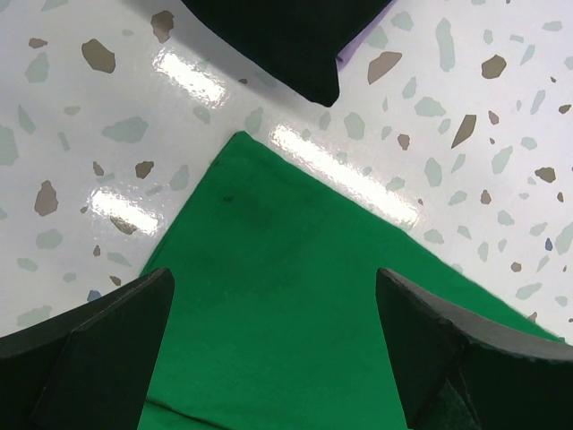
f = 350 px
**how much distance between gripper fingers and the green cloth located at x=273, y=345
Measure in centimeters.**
About 11.5cm

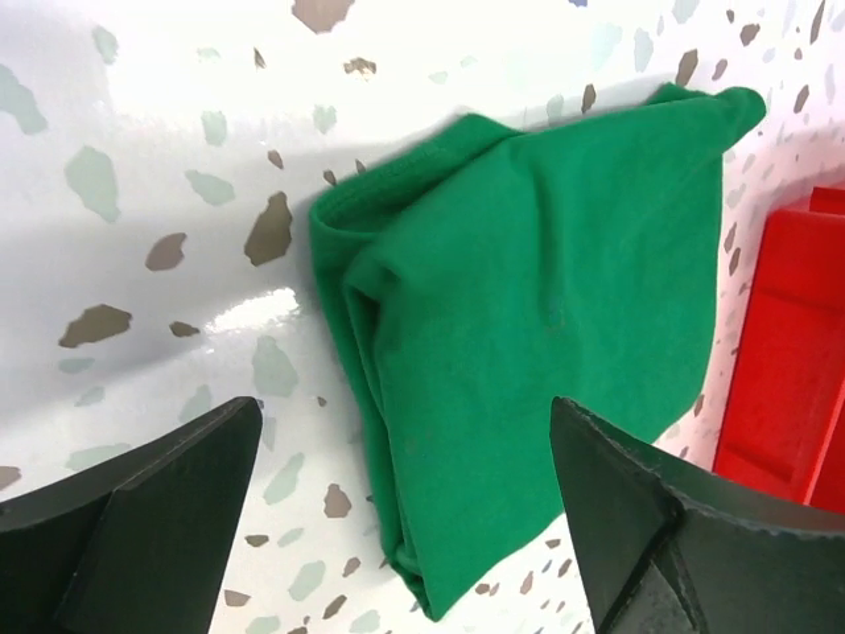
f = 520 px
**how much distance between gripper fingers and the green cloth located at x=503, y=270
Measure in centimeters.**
About 7.3cm

